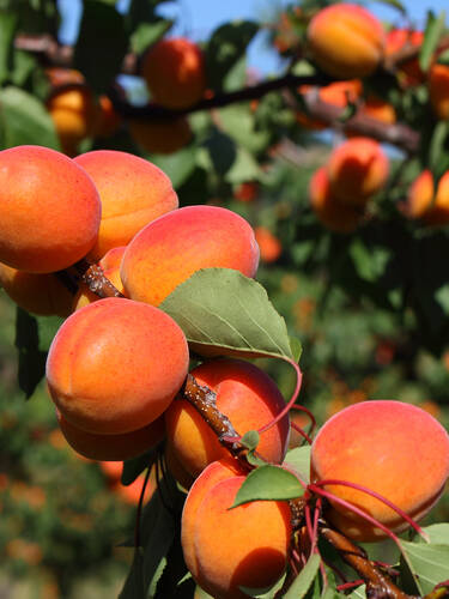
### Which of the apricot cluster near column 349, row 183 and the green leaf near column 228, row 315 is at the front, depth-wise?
The green leaf is the nearer one.

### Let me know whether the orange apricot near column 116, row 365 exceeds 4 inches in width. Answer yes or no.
No

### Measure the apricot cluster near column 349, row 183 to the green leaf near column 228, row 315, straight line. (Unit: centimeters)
About 51.4 centimeters apart.

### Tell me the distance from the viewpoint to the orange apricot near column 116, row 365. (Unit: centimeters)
31.8 centimeters or so.

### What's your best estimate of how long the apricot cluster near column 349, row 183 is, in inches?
It's about 3.2 inches long.

